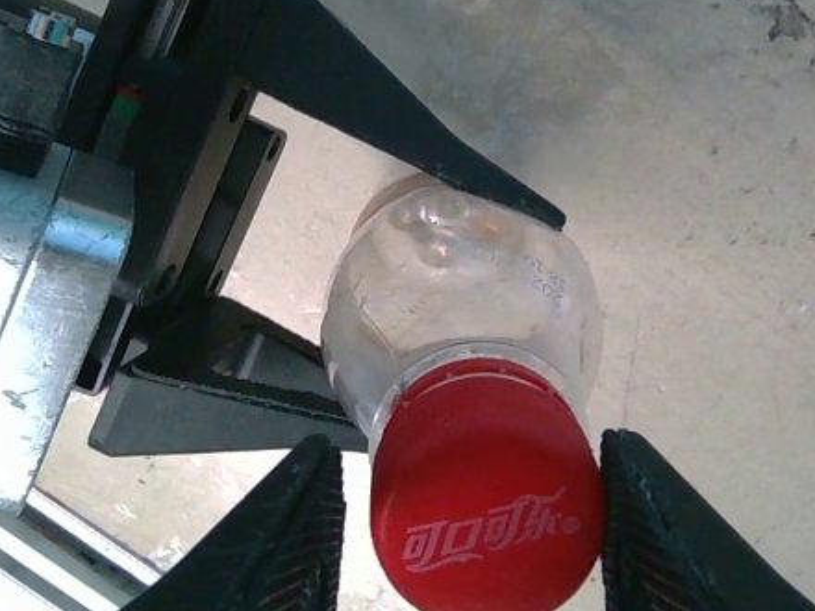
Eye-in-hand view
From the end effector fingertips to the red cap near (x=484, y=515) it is 0.006 metres.
